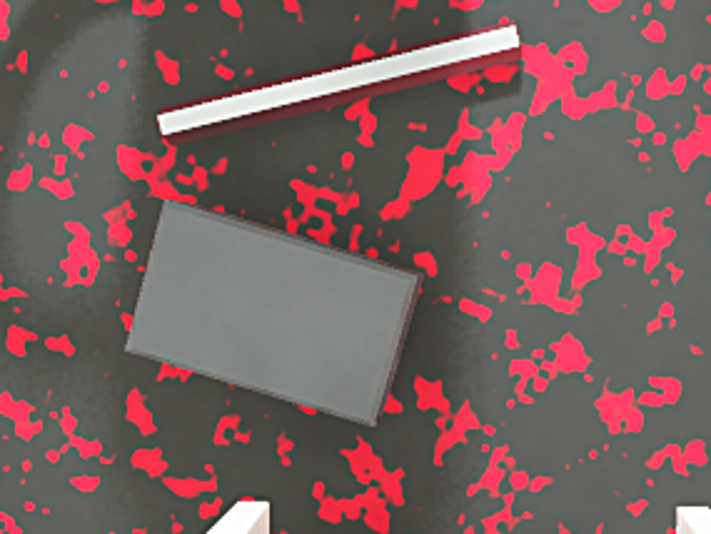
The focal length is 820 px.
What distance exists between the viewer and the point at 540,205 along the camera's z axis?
0.187m

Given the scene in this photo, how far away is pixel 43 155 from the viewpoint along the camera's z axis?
20.6cm

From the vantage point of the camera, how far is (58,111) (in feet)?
0.673

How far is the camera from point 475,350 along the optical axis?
19.0cm

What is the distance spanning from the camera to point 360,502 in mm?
195

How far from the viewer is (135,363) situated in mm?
204

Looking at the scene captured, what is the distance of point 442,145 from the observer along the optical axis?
190 mm

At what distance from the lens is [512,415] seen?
0.189 metres

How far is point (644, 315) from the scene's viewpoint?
7.20 inches
